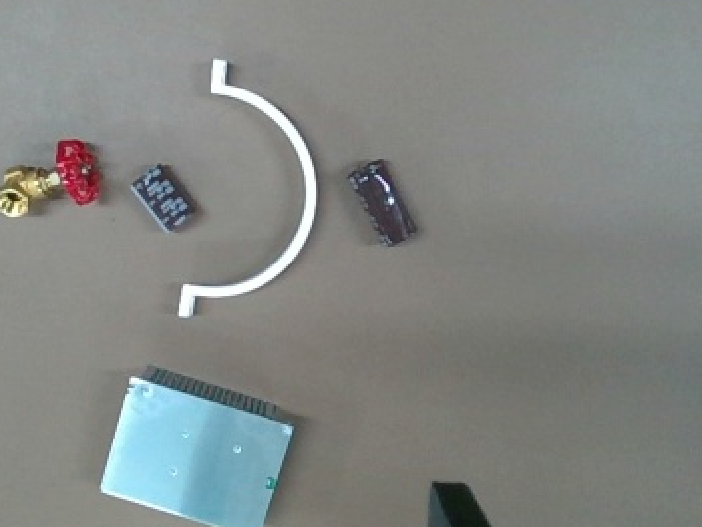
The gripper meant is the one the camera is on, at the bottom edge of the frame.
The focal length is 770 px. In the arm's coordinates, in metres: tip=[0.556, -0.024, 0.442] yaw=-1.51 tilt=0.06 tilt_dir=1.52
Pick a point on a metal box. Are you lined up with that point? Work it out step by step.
Metal box: at (199, 448)
Spot straight below the gripper: (268, 268)
Gap right in the picture ≈ -0.054 m
Gap up in the picture ≈ -0.137 m
Picture right, in the arm's axes = (cos(yaw), sin(yaw)) = (cos(-1.51), sin(-1.51)) = (0.061, -0.998)
Picture up, in the arm's axes = (-sin(yaw), cos(yaw)) = (0.998, 0.061)
Move = gap right × picture right + gap up × picture up = -0.054 × (0.061, -0.998) + (-0.137) × (0.998, 0.061) = (-0.140, 0.046) m
Target = tip + move = (0.556, -0.024) + (-0.140, 0.046) = (0.416, 0.022) m
Distance to move = √((-0.140)² + 0.046²) = 0.147 m
Lined up (within 0.02 m)? 0.147 ≥ 0.02, so no
